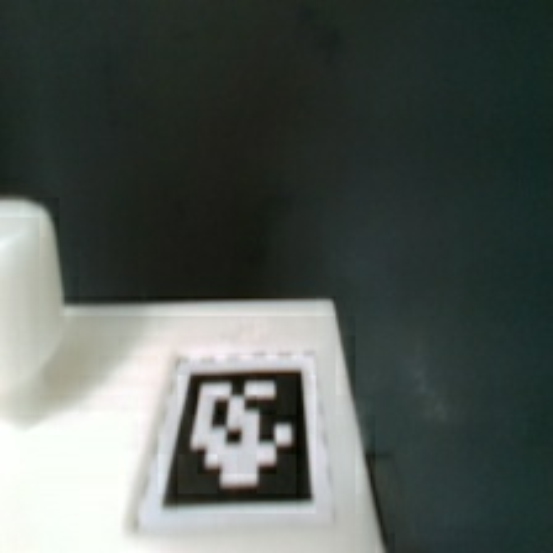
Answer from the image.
Input: what is distance of the point at x=35, y=109 to the camera
(in centimeters) Answer in a sentence.
Output: It's 12.3cm away.
Input: Compute the depth of the point at x=146, y=114 in camera coordinates. (in centimeters) Answer in a sentence.
Output: It's 12.3cm away.
Input: In this picture, how far from the camera is the point at x=378, y=255 in centimeters? Tell me briefly.
Output: Depth: 13.3cm.
Input: Need to know if the point at x=386, y=102 is further from the camera than the point at x=534, y=406. (yes/no)
Output: No.
Input: What's the distance to the point at x=388, y=275 from the camera position in centimeters? Tell me briefly.
Output: Approximately 13.4cm.
Input: Tell me the distance from the viewpoint to the point at x=196, y=280. (in centimeters) Answer in a sentence.
Output: The camera is 13.5cm from the point at x=196, y=280.
Input: What's the spatial distance between the point at x=388, y=275 and the point at x=378, y=255 in centimeters? Answer in a sentence.
Output: My estimate is 0.6cm.
